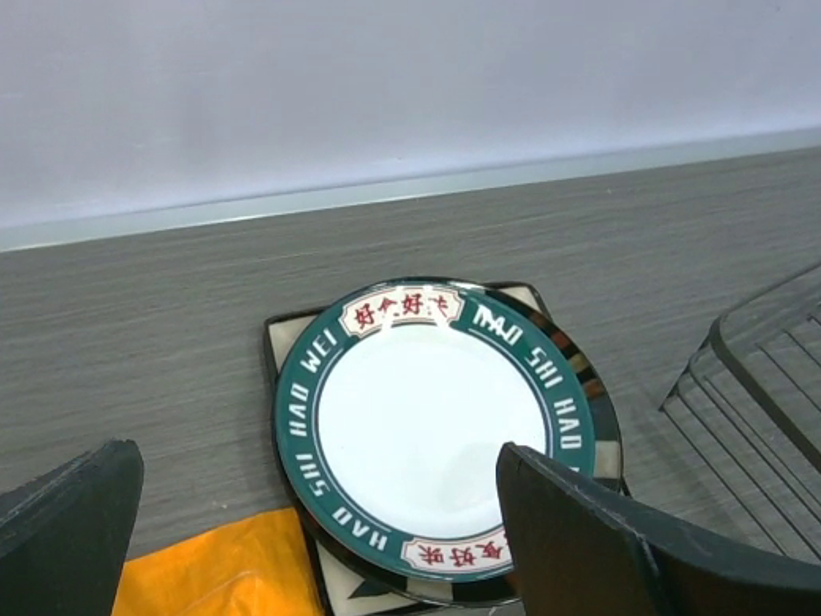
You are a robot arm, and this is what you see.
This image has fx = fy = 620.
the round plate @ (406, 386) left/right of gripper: right
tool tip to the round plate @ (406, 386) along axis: 7.0 in
